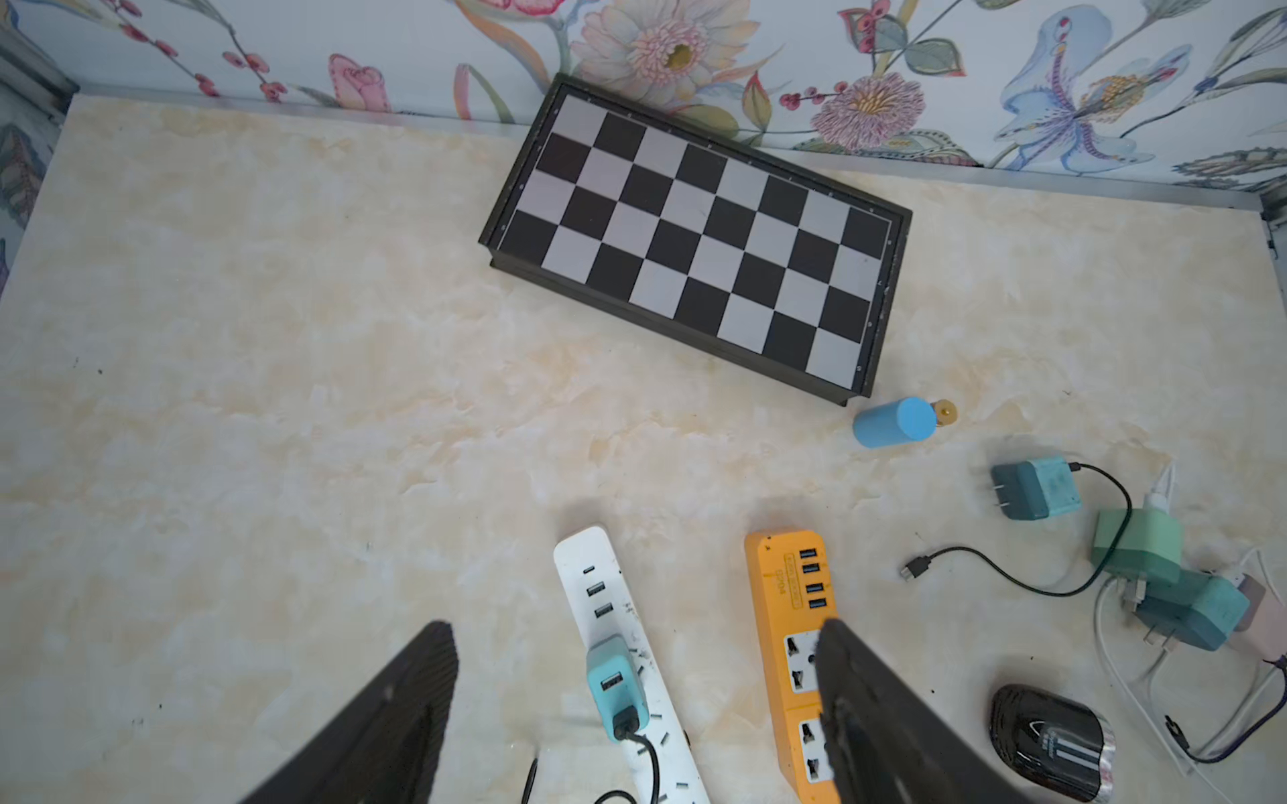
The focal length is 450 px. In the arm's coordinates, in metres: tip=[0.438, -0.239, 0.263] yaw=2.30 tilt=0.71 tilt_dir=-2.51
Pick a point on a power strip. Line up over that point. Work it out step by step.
Power strip: pixel (592, 576)
Going straight down, the gripper lands at: (611, 551)
Error right in the image ≈ -0.013 m
Error up in the image ≈ -0.015 m
Image right, in the arm's axes = (cos(yaw), sin(yaw)) = (cos(2.30), sin(2.30)) = (-0.666, 0.746)
Image up, in the arm's axes = (-sin(yaw), cos(yaw)) = (-0.746, -0.666)
Move = error right · image right + error up · image up = -0.013 · (-0.666, 0.746) + (-0.015) · (-0.746, -0.666) = (0.020, 0.000) m
Goal = tip + move = (0.438, -0.239) + (0.020, 0.000) = (0.458, -0.239) m
Distance to move = √(0.020² + 0.000²) = 0.02000 m
Lined up before moving (within 0.02 m)? 0.02000 ≥ 0.02, so no
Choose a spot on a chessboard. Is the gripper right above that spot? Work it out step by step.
Chessboard: pixel (672, 227)
Going straight down, the gripper lands at: (611, 551)
Error right in the image ≈ 0.045 m
Error up in the image ≈ 0.228 m
Image right, in the arm's axes = (cos(yaw), sin(yaw)) = (cos(2.30), sin(2.30)) = (-0.666, 0.746)
Image up, in the arm's axes = (-sin(yaw), cos(yaw)) = (-0.746, -0.666)
Move = error right · image right + error up · image up = 0.045 · (-0.666, 0.746) + 0.228 · (-0.746, -0.666) = (-0.200, -0.118) m
Goal = tip + move = (0.438, -0.239) + (-0.200, -0.118) = (0.238, -0.357) m
Distance to move = √((-0.200)² + (-0.118)²) = 0.232 m
Lined up (within 0.02 m)? 0.232 ≥ 0.02, so no
